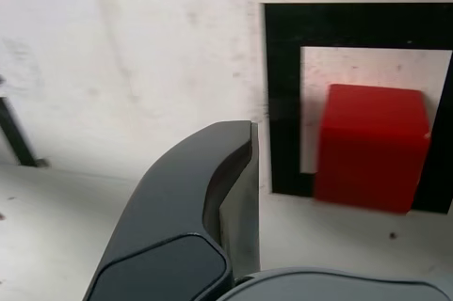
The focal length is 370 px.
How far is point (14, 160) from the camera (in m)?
0.27
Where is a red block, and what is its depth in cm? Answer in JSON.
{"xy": [374, 134], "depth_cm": 13.2}
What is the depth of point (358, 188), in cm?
14.4
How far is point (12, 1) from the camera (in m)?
0.19
